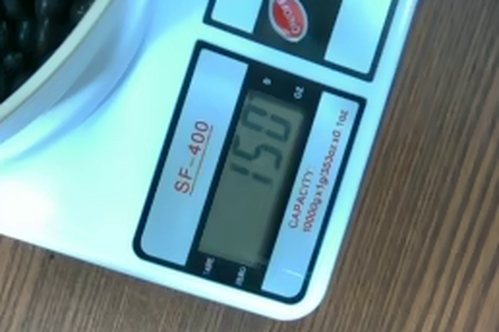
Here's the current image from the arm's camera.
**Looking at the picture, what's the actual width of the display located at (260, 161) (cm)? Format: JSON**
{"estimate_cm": 2.1}

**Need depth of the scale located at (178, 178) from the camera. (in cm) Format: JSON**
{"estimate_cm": 18.8}

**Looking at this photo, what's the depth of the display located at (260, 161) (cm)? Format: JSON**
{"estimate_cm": 19.1}

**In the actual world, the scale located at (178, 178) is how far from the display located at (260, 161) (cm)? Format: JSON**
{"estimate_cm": 2.5}

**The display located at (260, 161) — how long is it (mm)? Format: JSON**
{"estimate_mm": 50}

